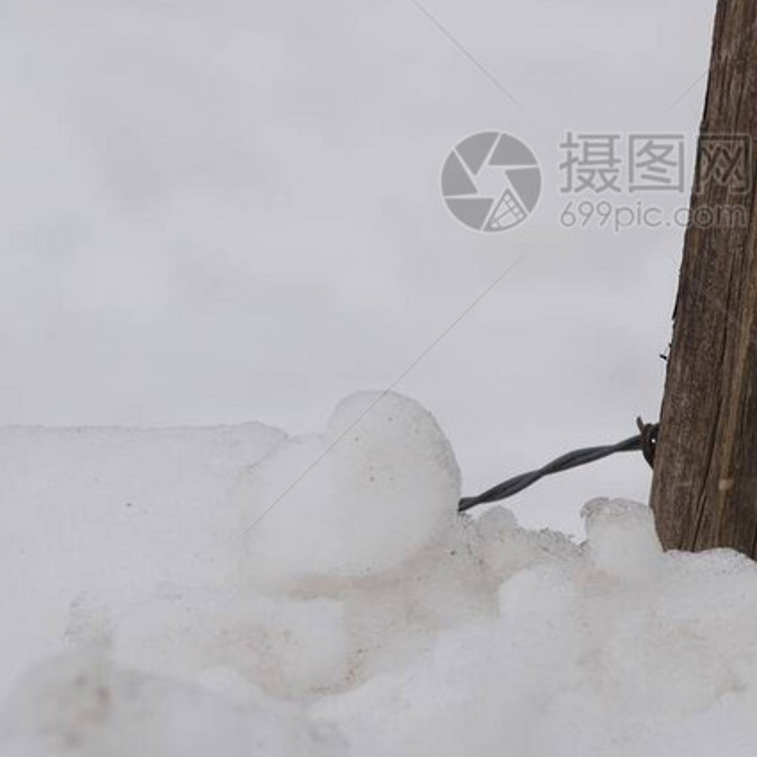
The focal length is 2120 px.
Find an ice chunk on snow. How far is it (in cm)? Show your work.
Position in the image: (350, 496)
Edge pixels: (246, 563), (442, 435)
Size in the image = √((442 − 246)² + (563 − 435)²) = 234 px
True size ≈ 11.5 cm
Depth = focal length × true size / size in the image = 2120 × 11.5 / 234 = 104.2 cm
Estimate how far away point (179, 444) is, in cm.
113.8
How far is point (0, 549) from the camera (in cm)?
108.3
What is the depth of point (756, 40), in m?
1.08
